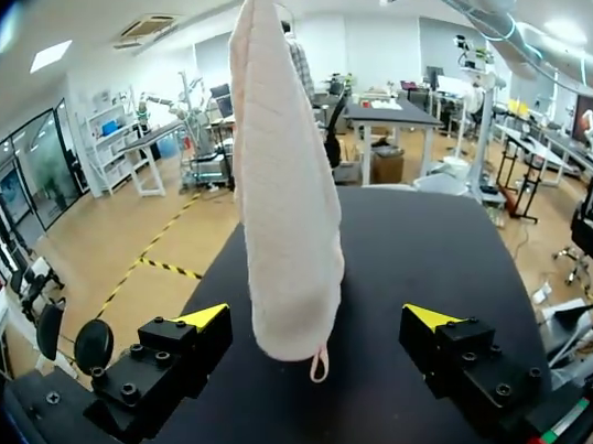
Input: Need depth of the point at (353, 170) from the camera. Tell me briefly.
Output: The point at (353, 170) sits 207.6 cm from the camera.
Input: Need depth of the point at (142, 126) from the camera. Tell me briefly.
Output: The point at (142, 126) sits 321.2 cm from the camera.
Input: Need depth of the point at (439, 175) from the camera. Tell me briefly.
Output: The point at (439, 175) sits 163.2 cm from the camera.
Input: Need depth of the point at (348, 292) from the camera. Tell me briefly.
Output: The point at (348, 292) sits 39.0 cm from the camera.
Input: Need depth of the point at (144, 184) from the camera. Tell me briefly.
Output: The point at (144, 184) sits 289.9 cm from the camera.
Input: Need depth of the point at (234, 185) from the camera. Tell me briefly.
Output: The point at (234, 185) sits 234.5 cm from the camera.
